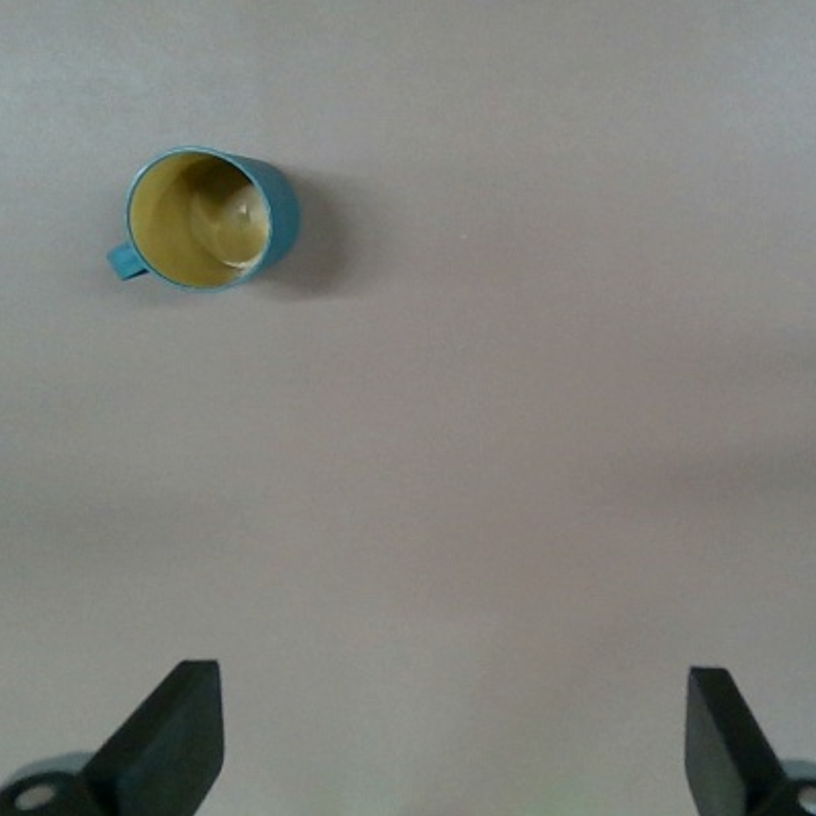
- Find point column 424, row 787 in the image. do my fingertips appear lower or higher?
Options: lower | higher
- higher
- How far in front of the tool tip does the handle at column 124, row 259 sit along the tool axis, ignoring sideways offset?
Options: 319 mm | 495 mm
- 319 mm
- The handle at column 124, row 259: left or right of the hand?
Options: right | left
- left
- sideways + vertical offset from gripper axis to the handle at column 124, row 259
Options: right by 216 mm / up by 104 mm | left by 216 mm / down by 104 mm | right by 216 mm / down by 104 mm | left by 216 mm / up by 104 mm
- left by 216 mm / up by 104 mm
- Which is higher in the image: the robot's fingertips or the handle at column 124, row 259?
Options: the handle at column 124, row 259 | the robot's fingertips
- the handle at column 124, row 259
